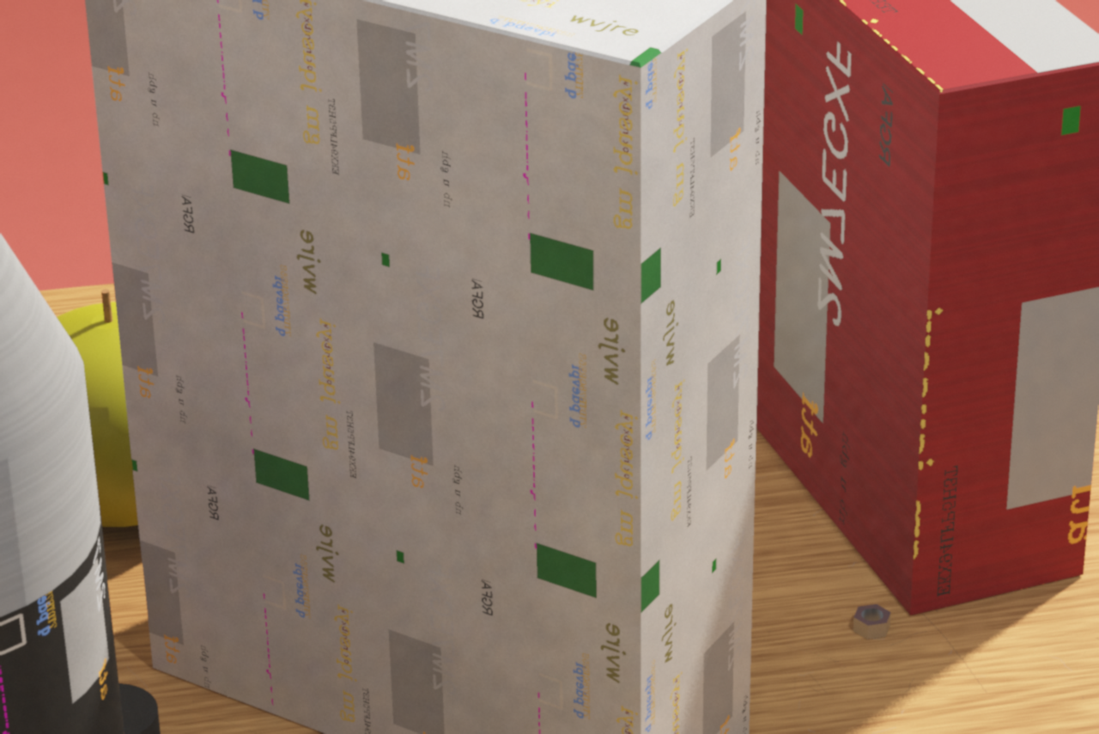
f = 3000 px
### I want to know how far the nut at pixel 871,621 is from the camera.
85.5 cm.

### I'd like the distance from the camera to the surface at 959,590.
86.7 cm.

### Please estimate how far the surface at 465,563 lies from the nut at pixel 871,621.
14.8 cm.

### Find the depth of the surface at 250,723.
82.8 cm.

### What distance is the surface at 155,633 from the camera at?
84.2 cm.

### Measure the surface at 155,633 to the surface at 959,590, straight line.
23.0 cm.

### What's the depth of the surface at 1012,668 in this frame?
84.4 cm.

